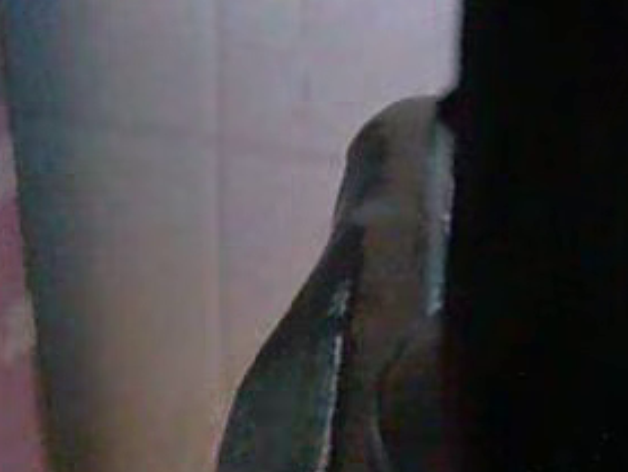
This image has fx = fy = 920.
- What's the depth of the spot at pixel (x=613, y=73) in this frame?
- The camera sees the spot at pixel (x=613, y=73) at a depth of 5cm.
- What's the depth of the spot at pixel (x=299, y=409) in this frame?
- The camera sees the spot at pixel (x=299, y=409) at a depth of 7cm.
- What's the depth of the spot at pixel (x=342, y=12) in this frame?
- The camera sees the spot at pixel (x=342, y=12) at a depth of 55cm.
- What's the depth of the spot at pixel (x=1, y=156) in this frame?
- The camera sees the spot at pixel (x=1, y=156) at a depth of 55cm.
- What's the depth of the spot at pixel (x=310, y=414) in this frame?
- The camera sees the spot at pixel (x=310, y=414) at a depth of 6cm.
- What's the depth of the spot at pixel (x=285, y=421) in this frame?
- The camera sees the spot at pixel (x=285, y=421) at a depth of 7cm.
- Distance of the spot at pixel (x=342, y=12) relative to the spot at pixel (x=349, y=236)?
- Measured point to point, the spot at pixel (x=349, y=236) and the spot at pixel (x=342, y=12) are 50cm apart.
